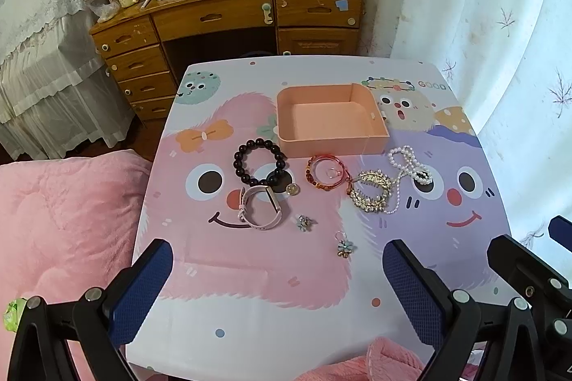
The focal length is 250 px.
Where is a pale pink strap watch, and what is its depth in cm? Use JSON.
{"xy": [245, 193], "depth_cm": 37.0}
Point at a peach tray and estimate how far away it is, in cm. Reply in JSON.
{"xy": [338, 120], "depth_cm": 44.9}
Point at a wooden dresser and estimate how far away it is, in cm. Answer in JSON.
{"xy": [313, 11], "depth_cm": 80.0}
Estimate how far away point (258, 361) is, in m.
0.256
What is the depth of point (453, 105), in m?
0.460
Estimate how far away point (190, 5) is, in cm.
75.9
